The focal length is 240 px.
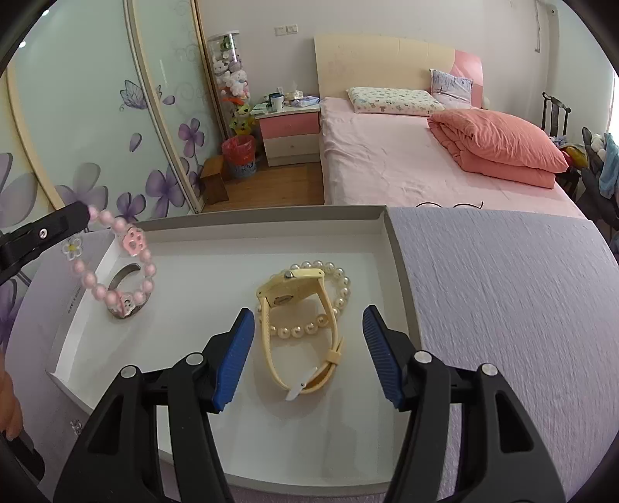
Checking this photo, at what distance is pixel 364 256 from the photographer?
0.204 meters

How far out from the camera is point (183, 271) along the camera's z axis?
21.2 cm

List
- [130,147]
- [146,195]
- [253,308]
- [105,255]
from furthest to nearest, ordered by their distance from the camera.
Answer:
[146,195] > [130,147] > [105,255] > [253,308]

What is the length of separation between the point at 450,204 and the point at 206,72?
1.986 m

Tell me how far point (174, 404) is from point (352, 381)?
116 mm

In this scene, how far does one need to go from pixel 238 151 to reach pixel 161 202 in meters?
0.703

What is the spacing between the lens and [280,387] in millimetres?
139

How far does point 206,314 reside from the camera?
0.591 feet

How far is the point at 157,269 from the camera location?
8.43 inches

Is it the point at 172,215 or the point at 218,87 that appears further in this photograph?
the point at 218,87

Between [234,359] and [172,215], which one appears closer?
[234,359]

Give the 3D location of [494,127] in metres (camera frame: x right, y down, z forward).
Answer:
(0.810, -0.539, 0.697)

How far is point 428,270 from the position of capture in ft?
0.625

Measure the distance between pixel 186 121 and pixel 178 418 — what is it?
173.9 centimetres

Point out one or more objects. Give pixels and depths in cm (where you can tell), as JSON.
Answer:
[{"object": "silver bangle", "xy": [124, 286]}, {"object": "purple tabletop", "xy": [503, 290], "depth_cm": 16.4}, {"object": "pearl bracelet", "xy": [333, 294]}, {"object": "pink bead bracelet", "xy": [134, 241]}, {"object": "white tray", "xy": [383, 240], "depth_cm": 20.1}, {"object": "pink bed", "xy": [406, 170], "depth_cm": 85.2}]

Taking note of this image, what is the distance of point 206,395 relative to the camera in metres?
0.061

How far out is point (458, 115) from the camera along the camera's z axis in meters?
0.831

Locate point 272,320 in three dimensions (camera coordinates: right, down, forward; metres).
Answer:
(-0.027, 0.051, 0.169)
